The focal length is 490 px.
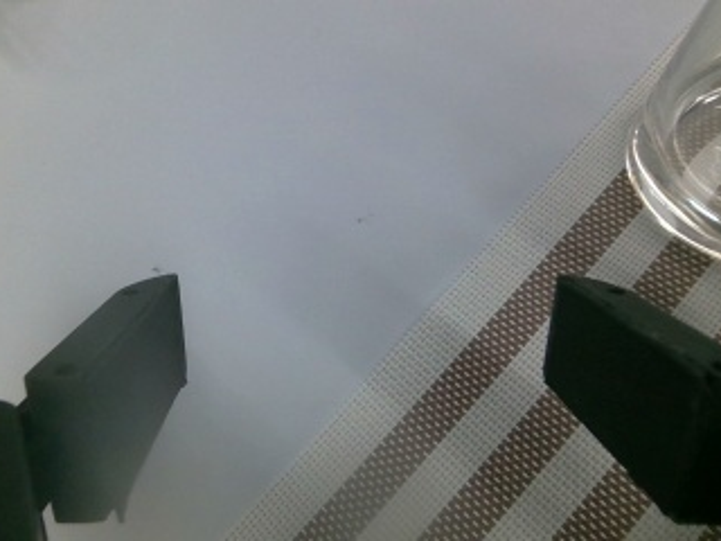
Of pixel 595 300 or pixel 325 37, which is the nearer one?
pixel 595 300

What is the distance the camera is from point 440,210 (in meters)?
0.157

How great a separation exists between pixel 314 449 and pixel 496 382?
5.4 centimetres

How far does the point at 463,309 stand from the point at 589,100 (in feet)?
0.270

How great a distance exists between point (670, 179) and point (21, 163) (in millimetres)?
224

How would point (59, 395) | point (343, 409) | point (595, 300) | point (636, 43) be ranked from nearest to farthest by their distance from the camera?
point (59, 395)
point (595, 300)
point (343, 409)
point (636, 43)

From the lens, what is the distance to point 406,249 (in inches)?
6.06

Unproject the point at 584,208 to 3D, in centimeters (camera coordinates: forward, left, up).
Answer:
(15.2, -6.7, 1.9)

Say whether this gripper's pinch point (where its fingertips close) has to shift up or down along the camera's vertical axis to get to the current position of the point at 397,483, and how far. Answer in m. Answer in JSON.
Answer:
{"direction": "down", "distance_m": 0.051}

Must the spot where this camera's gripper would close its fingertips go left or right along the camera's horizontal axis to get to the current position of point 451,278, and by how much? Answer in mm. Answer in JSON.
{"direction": "right", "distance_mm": 27}

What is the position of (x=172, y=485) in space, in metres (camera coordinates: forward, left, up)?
(0.137, 0.055, -0.062)

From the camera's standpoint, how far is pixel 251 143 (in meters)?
0.171

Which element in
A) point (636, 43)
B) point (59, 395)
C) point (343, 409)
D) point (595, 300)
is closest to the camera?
point (59, 395)

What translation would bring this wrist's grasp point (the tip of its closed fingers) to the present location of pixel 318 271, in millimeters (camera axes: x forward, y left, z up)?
(41, 13, 6)

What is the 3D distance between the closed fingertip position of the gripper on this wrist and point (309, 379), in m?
0.043

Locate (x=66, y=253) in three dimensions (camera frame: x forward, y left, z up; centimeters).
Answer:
(16.4, 10.4, 0.6)

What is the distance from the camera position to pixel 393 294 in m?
0.150

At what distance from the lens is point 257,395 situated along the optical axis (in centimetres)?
14.3

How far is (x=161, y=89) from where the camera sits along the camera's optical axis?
0.599ft

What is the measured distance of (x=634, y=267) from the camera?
0.146 metres

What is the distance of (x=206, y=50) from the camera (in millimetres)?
186

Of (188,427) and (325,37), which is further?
(325,37)

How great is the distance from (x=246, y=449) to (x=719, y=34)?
0.197 metres

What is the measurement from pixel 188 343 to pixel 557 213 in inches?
4.74

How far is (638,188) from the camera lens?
152 mm

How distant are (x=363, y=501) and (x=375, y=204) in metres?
0.088
